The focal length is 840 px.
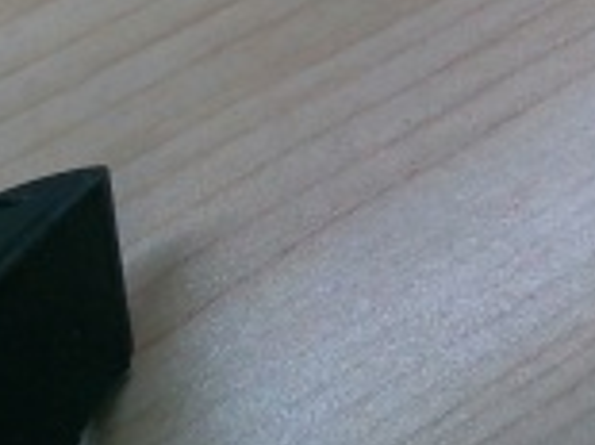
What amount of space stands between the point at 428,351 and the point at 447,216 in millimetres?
21

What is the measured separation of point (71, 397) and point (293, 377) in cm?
4.2

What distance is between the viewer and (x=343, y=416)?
122 mm

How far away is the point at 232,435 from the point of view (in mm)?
123

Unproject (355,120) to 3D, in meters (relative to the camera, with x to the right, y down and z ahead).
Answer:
(0.010, -0.017, 0.138)

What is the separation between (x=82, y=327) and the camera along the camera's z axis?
91mm

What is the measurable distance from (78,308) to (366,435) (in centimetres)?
4.9

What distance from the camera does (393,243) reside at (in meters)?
0.13

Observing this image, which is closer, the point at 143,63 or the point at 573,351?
the point at 573,351

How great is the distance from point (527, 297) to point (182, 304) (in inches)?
2.04

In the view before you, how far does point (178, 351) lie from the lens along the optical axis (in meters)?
0.13

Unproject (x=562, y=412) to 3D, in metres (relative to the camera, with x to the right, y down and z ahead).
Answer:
(0.038, 0.027, 0.117)

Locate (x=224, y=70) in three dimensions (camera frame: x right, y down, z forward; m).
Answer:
(-0.012, -0.026, 0.144)

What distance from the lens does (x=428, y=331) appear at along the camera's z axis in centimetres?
12.4

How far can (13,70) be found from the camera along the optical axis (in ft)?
0.49

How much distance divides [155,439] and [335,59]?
0.07 metres

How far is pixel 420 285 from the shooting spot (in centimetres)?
12.6

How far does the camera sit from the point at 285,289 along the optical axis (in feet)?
0.42
